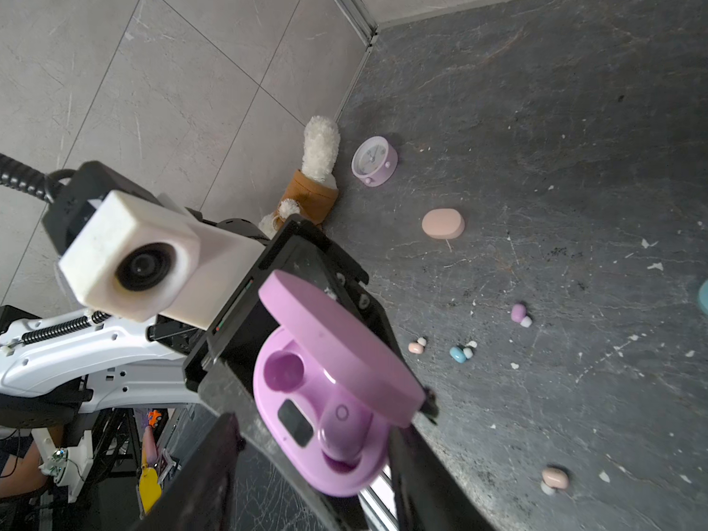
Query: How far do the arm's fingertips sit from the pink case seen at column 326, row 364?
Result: ~1.0 in
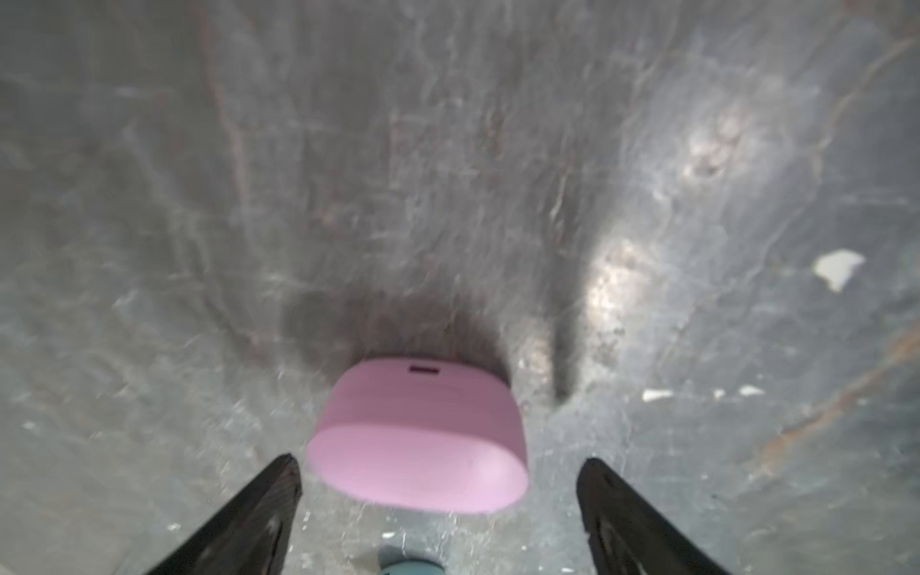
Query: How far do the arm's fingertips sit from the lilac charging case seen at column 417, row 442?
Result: ~0.9 in
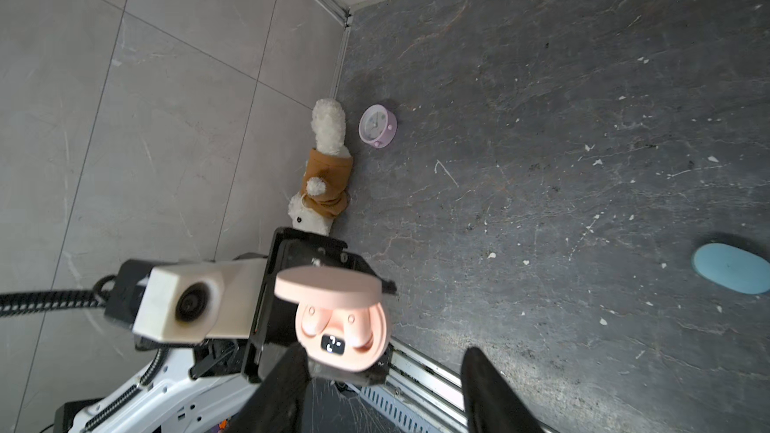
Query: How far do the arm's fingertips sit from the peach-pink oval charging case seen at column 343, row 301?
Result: ~1.8 in
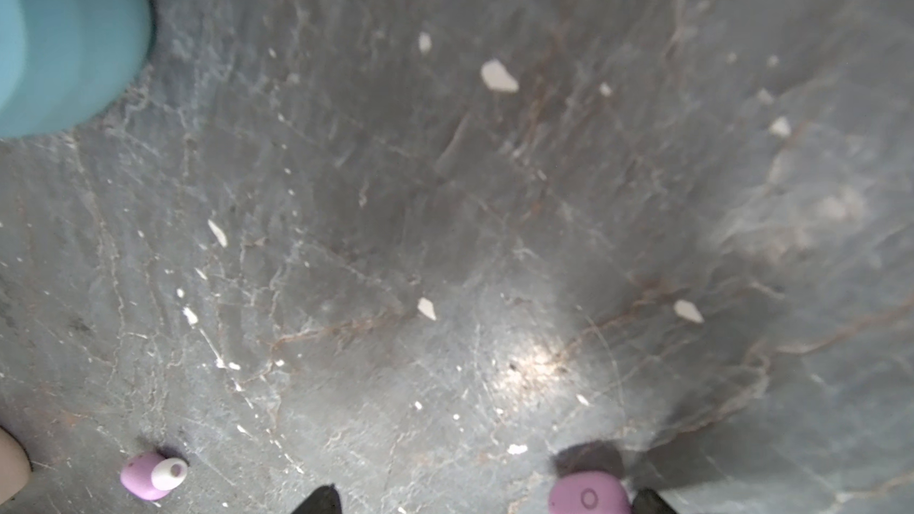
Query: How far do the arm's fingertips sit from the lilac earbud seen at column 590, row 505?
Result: ~1.1 in
